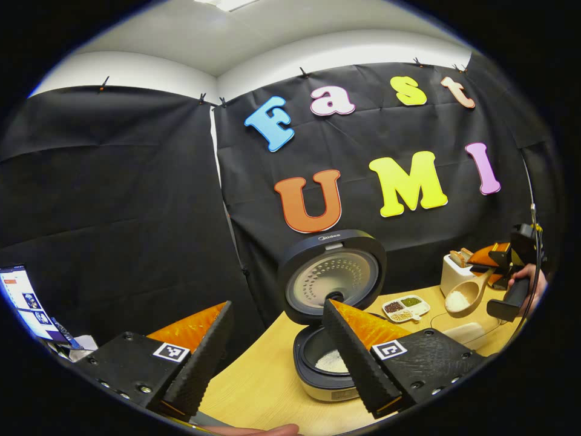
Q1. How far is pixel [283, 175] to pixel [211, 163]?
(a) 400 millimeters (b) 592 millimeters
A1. a

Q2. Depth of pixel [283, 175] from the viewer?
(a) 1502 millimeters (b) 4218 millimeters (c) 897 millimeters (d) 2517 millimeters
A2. c

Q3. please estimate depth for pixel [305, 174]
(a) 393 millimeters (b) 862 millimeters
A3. b

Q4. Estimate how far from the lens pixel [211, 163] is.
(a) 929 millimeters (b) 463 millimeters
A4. a

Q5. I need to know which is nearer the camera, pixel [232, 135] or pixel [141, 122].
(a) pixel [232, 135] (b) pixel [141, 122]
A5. b

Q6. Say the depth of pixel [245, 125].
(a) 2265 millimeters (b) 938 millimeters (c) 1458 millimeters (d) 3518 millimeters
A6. b

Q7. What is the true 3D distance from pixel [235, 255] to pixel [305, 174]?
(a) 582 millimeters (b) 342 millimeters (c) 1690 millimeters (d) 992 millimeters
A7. a

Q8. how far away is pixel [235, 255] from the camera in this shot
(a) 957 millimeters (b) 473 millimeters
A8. a

